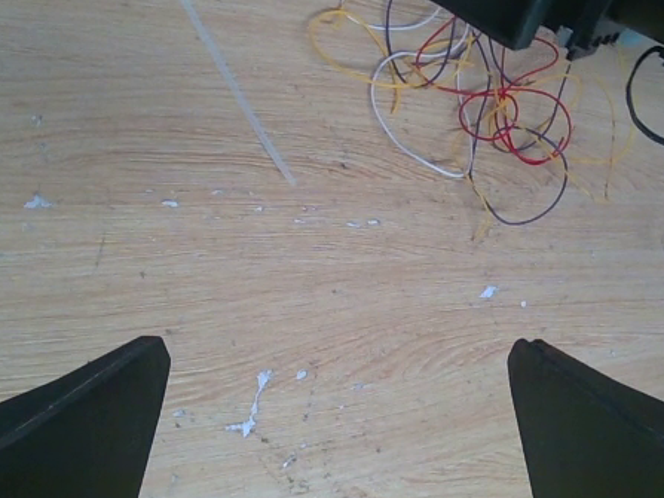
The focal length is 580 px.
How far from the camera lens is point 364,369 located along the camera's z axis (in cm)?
36.7

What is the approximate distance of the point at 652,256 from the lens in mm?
518

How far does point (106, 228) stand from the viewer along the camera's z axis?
30.8 centimetres

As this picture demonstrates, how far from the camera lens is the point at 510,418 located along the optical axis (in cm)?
41.5

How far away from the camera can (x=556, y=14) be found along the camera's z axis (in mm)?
290

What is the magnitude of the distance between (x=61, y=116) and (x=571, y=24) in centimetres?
26.2

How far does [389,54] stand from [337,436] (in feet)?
0.86

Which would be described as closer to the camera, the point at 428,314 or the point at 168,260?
the point at 168,260

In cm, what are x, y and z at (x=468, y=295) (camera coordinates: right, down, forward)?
(9.8, 3.3, 41.4)

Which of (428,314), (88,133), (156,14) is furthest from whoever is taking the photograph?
(428,314)

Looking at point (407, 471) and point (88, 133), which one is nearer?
point (88, 133)

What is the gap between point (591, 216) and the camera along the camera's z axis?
489 millimetres

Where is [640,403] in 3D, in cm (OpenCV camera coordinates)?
(5.1, 2.6, 9.4)

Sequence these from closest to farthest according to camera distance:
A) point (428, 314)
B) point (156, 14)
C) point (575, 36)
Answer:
point (575, 36)
point (156, 14)
point (428, 314)

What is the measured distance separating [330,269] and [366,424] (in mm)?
100

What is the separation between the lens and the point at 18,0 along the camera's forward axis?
30.7cm

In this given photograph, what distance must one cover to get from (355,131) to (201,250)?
0.13 meters

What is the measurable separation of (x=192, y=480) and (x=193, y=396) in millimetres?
45

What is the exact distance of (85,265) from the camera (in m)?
0.30

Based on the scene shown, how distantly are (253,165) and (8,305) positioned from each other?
0.15 m

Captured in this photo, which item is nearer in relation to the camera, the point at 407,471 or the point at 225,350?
the point at 225,350

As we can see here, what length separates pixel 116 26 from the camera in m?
0.33

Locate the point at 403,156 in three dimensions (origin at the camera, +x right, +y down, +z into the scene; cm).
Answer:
(4.9, -6.3, 40.7)
